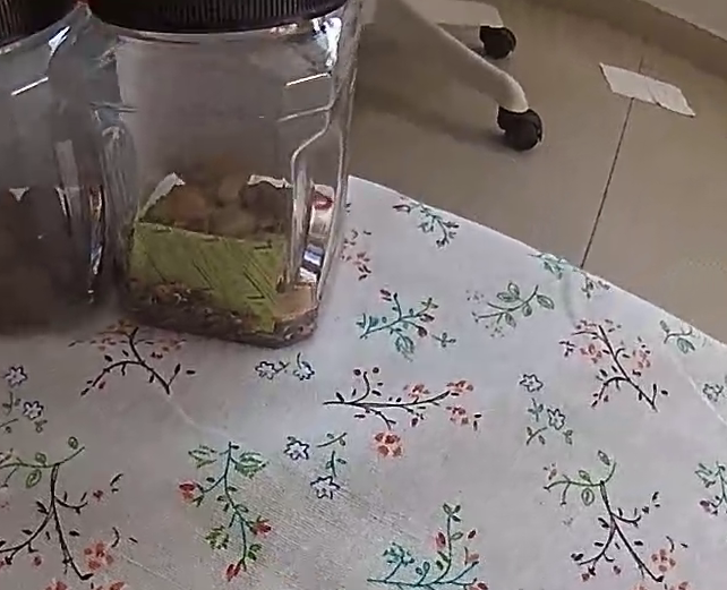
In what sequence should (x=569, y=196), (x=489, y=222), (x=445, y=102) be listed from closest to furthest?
1. (x=489, y=222)
2. (x=569, y=196)
3. (x=445, y=102)

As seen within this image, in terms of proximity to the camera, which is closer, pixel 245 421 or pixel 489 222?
pixel 245 421

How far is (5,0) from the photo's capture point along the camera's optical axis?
0.203 m

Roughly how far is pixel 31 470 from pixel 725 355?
33.1cm

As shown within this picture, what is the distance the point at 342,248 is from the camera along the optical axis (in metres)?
0.337

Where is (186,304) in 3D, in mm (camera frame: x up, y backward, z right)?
(-3, -286, -73)

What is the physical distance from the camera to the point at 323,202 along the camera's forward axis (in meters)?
0.283

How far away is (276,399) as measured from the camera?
10.72 inches

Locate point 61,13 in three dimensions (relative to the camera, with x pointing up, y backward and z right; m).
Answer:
(0.109, -0.225, -0.102)

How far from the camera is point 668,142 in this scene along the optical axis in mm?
1065

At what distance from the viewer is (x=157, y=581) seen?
214mm

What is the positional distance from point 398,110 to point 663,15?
81.2 centimetres

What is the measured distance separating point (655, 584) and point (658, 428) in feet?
0.249

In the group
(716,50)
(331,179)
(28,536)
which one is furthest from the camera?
(716,50)

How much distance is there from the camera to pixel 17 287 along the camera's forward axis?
280 mm

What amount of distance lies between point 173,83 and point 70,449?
0.460 feet

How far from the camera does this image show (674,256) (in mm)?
839

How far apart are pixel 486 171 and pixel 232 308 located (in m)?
0.669

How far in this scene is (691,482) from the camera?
27.2 cm

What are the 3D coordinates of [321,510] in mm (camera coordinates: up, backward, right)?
(-76, -239, -14)

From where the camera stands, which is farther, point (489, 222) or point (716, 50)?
point (716, 50)

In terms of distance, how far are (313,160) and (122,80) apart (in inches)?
2.94
